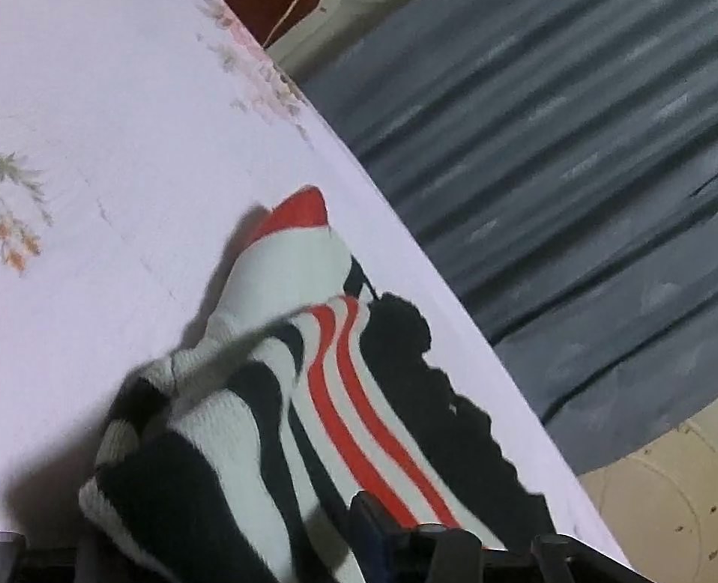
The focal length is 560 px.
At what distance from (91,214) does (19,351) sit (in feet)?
0.172

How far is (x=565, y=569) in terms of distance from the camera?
0.263ft

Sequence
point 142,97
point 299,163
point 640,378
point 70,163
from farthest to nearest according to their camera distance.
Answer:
point 640,378
point 299,163
point 142,97
point 70,163

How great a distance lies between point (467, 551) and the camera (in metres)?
0.090

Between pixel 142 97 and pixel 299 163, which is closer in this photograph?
pixel 142 97

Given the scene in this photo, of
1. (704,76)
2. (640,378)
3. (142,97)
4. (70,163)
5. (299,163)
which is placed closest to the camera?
(70,163)

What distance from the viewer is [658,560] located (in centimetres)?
190.4

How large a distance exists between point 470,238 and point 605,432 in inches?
29.60

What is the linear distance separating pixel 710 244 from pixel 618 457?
73.7 centimetres

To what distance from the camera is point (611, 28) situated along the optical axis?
134.1 centimetres

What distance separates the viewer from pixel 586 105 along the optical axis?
4.673ft

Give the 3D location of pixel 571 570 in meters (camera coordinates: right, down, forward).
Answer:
(0.038, 0.045, 0.082)

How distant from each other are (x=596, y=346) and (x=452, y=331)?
135.2 centimetres

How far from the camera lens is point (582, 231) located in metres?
1.519

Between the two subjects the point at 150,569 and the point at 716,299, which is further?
the point at 716,299

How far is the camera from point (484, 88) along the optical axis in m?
1.433

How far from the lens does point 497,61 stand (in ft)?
4.623

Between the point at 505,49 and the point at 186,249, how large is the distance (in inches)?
57.62

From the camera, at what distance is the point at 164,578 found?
0.084 metres

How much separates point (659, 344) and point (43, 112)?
69.24 inches

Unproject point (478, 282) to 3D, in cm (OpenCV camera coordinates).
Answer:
(34.6, -3.2, 161.4)

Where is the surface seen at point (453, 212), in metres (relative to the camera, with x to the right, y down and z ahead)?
(0.264, -0.222, 1.546)

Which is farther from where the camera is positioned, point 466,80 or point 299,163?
point 466,80
